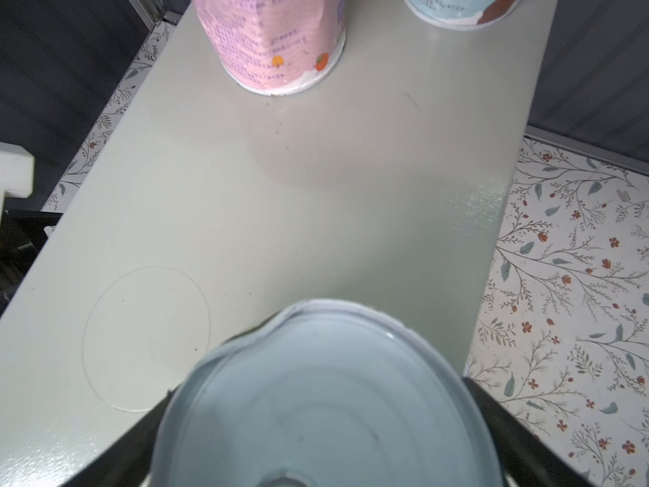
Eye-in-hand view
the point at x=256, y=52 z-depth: 5.0 in
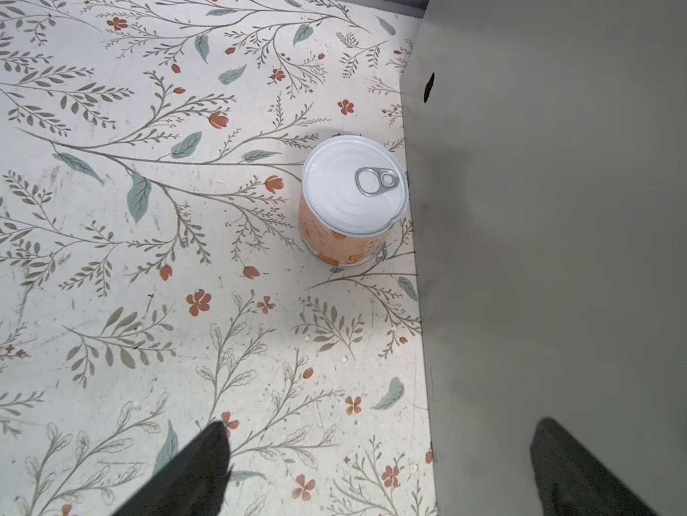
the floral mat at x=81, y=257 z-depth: 10.0 in
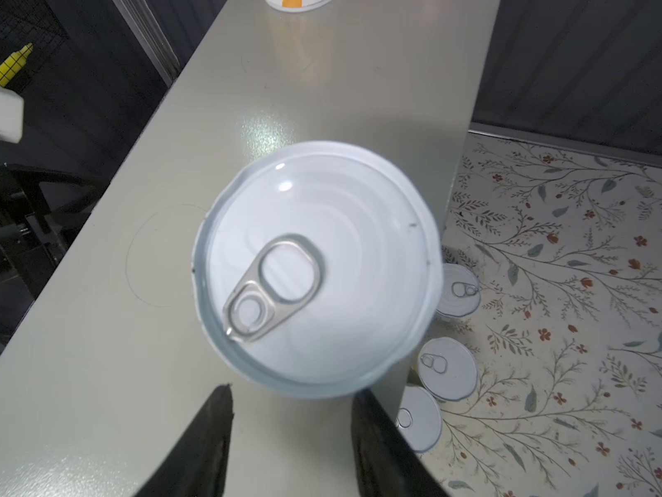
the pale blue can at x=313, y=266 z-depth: 3.2 in
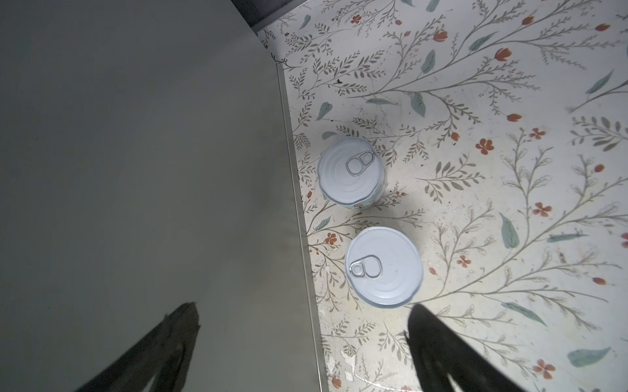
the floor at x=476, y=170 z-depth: 9.9 in
